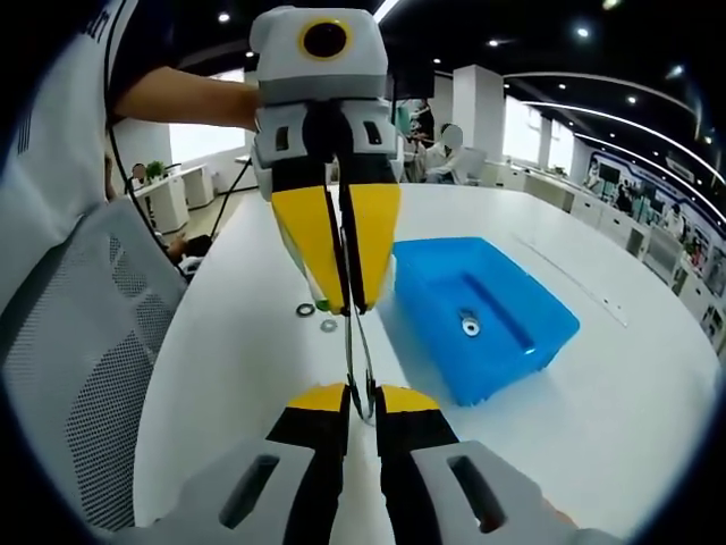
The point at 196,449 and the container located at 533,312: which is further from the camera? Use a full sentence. Between the point at 196,449 and the container located at 533,312, the greater distance from the camera belongs to the container located at 533,312.
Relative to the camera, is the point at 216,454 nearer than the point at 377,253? No
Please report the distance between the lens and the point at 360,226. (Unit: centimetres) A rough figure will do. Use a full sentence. The photo places the point at 360,226 at a depth of 8 cm.
